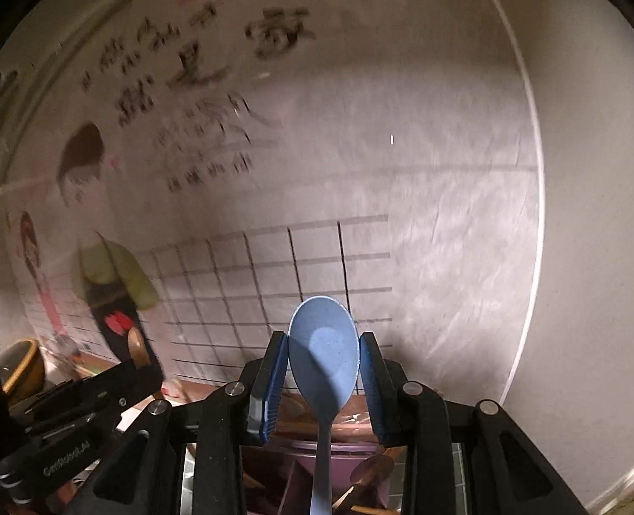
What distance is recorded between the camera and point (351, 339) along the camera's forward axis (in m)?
0.114

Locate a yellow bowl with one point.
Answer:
(23, 365)

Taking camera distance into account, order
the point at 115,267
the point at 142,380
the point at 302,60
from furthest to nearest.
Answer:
the point at 115,267, the point at 302,60, the point at 142,380

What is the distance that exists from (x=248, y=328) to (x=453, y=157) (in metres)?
0.246

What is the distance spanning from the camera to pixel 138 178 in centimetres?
22.4

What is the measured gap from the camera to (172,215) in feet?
0.754

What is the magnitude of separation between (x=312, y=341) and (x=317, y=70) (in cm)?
19.2

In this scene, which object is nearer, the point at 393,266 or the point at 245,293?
the point at 393,266

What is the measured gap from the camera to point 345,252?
0.212 m

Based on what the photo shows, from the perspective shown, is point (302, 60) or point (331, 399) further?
point (302, 60)

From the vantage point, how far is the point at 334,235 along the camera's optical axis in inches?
8.22

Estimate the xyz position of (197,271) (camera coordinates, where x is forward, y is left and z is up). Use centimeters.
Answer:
(24.5, 12.0, -1.3)

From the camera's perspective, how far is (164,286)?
0.261 m

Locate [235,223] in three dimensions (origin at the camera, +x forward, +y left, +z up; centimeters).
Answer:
(22.1, 7.1, 3.0)

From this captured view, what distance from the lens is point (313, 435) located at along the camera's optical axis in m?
0.283

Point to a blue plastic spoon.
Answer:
(324,357)

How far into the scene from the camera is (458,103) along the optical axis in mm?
155

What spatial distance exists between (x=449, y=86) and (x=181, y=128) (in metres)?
0.233

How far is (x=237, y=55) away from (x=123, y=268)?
27.6 cm
